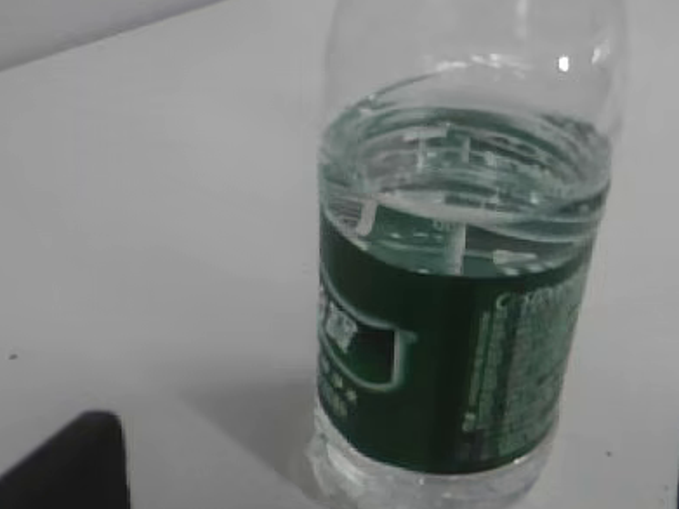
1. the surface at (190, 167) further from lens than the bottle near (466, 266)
Yes
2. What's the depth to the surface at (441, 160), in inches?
6.4 inches
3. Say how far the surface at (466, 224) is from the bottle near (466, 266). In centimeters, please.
0.8 centimeters
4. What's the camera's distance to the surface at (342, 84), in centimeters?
40.1 centimeters
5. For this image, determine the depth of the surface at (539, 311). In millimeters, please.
165 millimeters
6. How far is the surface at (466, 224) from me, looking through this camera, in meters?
0.157 meters
